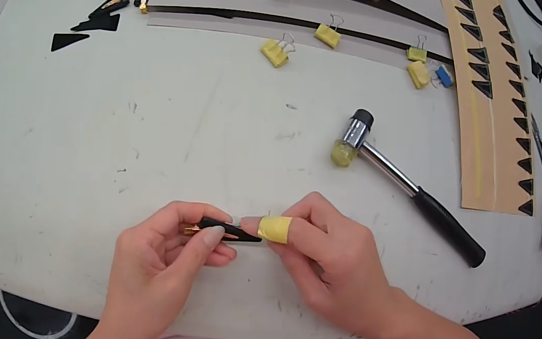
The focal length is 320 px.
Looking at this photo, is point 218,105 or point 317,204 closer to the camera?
point 317,204

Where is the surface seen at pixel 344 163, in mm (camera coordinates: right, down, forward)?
(70, -6, 292)

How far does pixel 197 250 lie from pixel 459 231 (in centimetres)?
29.0

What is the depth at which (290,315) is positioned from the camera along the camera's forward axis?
27.3 cm

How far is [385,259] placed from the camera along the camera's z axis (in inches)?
11.92

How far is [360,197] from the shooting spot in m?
0.31

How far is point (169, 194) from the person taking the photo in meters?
0.27

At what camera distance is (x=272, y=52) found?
30.9 cm

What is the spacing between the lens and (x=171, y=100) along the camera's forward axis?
290 mm

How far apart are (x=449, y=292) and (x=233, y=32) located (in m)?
0.38

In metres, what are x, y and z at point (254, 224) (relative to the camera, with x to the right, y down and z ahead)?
(-0.012, 0.042, 0.239)

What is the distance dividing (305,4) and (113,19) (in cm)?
21.9

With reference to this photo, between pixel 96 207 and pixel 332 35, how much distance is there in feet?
0.99

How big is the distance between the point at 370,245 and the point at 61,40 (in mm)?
380

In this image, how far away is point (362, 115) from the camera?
11.90 inches

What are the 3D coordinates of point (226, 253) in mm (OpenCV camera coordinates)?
(-35, 69, 252)

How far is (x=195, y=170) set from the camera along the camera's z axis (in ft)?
0.93

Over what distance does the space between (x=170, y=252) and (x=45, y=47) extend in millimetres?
273

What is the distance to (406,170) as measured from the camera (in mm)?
321
